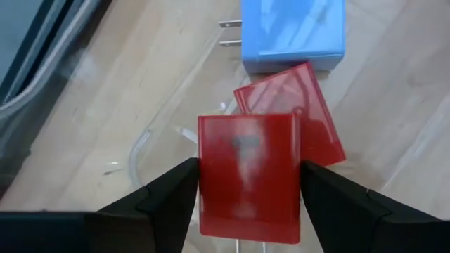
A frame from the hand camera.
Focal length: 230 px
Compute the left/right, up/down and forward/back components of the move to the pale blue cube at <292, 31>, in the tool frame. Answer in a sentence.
Move the gripper 25 millimetres to the right, 63 millimetres up and 39 millimetres forward.
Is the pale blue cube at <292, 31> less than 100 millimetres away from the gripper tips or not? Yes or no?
Yes.
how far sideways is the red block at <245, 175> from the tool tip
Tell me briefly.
I'd say 2 millimetres to the left.
